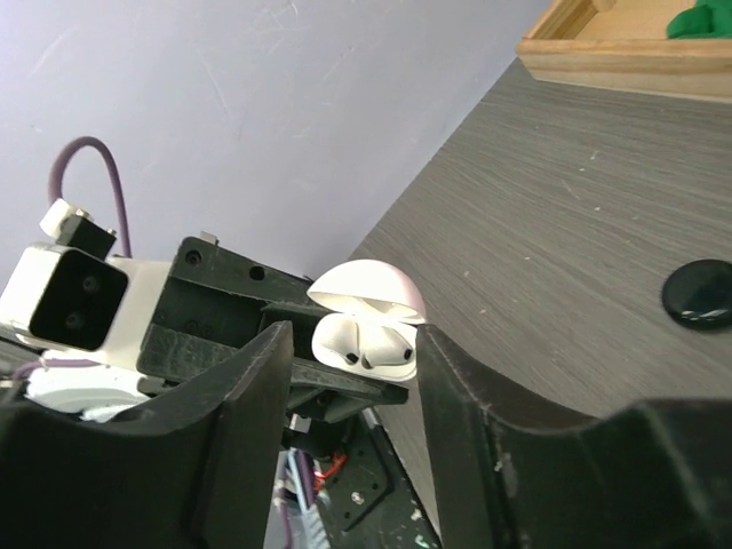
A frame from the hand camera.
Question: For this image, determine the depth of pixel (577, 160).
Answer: 17.3 inches

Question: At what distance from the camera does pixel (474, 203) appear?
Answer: 20.6 inches

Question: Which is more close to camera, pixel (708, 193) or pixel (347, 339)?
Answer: pixel (347, 339)

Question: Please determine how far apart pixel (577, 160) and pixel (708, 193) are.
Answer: 5.2 inches

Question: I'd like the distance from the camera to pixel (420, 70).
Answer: 25.1 inches

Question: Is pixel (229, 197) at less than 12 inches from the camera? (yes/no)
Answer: no

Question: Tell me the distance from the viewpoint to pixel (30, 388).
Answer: 17.0 inches

